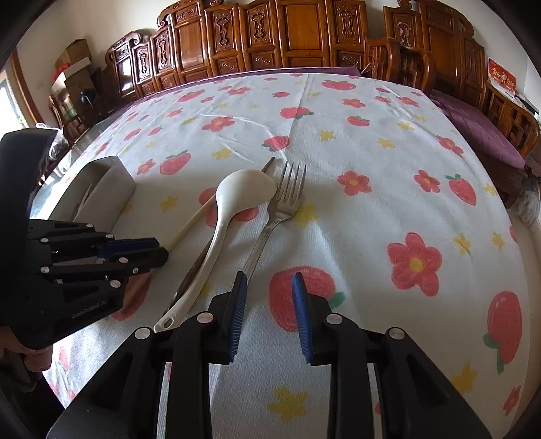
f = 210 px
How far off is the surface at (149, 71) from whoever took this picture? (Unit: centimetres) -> 102.4
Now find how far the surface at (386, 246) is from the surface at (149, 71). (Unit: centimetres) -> 176.5
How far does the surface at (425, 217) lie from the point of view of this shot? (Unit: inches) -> 6.2
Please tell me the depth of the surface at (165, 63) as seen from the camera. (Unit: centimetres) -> 97.1
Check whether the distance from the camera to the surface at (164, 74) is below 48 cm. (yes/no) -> No.
